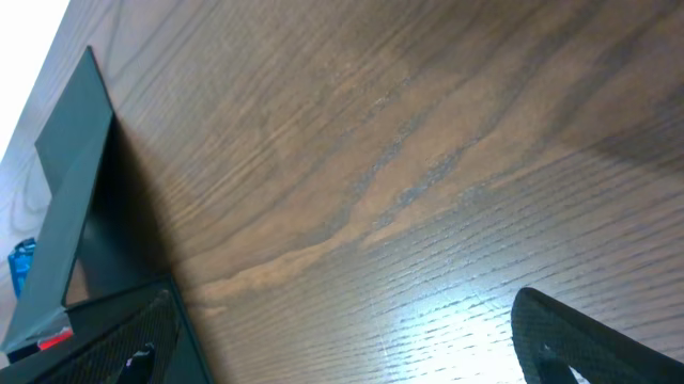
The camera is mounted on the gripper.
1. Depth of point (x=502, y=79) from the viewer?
It's about 149mm away.
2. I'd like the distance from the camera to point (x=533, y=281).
I'd estimate 152mm.
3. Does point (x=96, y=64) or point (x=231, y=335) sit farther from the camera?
Point (x=96, y=64) is the more distant one.
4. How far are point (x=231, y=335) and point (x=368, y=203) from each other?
I'd say 168mm.
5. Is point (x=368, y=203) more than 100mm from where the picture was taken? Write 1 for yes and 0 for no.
1
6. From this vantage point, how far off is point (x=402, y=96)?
Maybe 174mm.
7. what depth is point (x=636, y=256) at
About 132mm.
